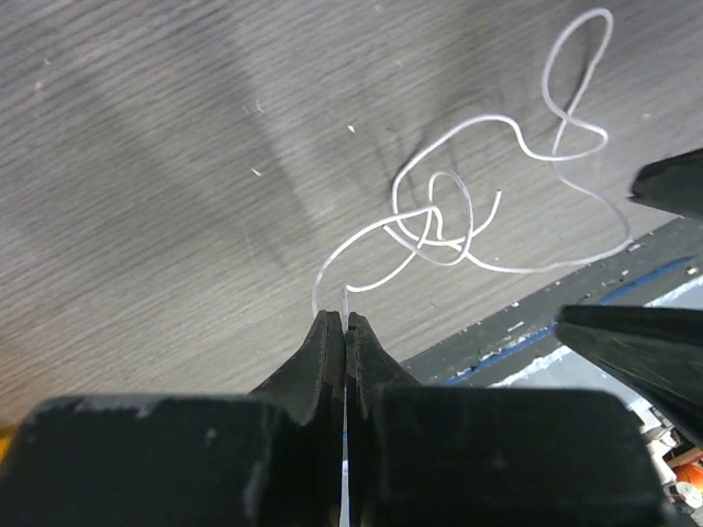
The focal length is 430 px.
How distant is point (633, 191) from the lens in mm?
152

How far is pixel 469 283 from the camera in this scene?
24.0 cm

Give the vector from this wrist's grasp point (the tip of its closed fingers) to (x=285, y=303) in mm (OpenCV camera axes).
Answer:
(-27, -1, 44)

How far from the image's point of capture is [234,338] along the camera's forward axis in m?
0.20

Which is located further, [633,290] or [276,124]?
[633,290]

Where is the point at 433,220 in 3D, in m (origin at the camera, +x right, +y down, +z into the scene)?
(0.036, -0.020, 0.191)

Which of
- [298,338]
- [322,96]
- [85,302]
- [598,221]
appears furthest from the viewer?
[598,221]

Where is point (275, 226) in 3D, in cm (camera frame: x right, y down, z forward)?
(-2.9, -1.5, 16.1)

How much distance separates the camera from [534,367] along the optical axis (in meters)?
0.36

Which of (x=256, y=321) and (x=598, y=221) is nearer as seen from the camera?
(x=256, y=321)

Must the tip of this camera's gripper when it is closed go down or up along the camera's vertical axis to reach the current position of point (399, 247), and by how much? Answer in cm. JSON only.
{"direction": "up", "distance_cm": 2.7}

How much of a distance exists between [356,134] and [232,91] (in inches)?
1.70

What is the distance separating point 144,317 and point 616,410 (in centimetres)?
17.0

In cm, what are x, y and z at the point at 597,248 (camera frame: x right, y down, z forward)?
(15.1, -1.1, 26.5)

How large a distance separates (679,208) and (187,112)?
0.531 ft

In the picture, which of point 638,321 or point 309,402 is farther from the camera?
point 638,321

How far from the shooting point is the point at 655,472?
3.1cm

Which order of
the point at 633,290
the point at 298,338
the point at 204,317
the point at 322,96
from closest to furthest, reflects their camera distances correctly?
the point at 322,96
the point at 204,317
the point at 298,338
the point at 633,290

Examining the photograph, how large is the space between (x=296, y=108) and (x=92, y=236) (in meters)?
0.08

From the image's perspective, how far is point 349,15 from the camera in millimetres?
118

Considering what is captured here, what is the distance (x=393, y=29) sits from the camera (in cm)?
12.5

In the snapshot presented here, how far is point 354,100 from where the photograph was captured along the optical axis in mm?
137

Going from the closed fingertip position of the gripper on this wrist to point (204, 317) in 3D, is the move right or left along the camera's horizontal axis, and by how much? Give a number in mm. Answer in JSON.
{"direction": "left", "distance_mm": 59}

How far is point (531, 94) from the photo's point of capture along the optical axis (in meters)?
0.16

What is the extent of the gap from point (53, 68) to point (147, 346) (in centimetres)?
11.4

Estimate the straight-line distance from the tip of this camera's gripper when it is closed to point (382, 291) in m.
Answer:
0.07

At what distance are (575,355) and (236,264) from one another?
1.096 feet
